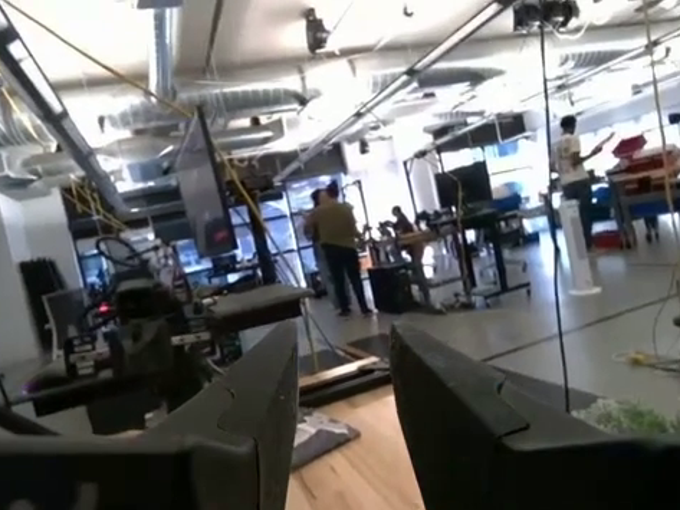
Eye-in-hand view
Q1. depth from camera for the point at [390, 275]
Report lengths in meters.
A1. 4.97

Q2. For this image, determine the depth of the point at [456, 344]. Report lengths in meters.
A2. 3.65

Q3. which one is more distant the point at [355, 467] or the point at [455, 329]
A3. point at [455, 329]

